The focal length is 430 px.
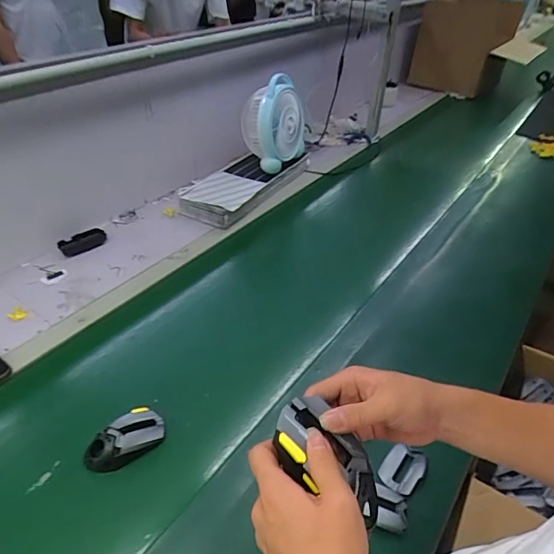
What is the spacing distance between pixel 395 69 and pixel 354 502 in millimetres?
1891

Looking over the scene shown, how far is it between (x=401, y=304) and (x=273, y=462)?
0.692 meters

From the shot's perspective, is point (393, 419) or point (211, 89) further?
point (211, 89)

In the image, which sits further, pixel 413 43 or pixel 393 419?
pixel 413 43

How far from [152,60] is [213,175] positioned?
33.3 cm

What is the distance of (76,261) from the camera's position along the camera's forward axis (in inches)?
39.10

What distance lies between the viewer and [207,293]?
1.161 metres

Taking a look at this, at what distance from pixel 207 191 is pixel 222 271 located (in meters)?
0.222

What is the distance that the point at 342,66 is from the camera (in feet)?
4.288

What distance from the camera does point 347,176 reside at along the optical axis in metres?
1.479

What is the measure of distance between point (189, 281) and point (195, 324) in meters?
0.201

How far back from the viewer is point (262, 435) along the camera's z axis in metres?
0.694

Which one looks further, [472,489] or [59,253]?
[59,253]

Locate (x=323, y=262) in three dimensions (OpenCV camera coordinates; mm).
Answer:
(165, -51, 1532)

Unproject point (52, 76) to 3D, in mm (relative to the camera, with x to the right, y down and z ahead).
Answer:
(-440, -393, 845)

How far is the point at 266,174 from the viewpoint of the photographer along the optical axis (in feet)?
4.168

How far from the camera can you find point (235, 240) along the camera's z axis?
3.701 ft

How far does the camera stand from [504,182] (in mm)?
1394

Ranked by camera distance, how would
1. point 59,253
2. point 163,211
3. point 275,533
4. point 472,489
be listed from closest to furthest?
point 275,533
point 472,489
point 59,253
point 163,211

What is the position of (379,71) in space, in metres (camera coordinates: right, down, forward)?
(0.367, -0.735, 1.540)

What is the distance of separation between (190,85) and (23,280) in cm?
65.9

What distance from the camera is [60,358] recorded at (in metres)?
0.828

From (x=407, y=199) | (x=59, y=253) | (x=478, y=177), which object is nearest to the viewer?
(x=59, y=253)
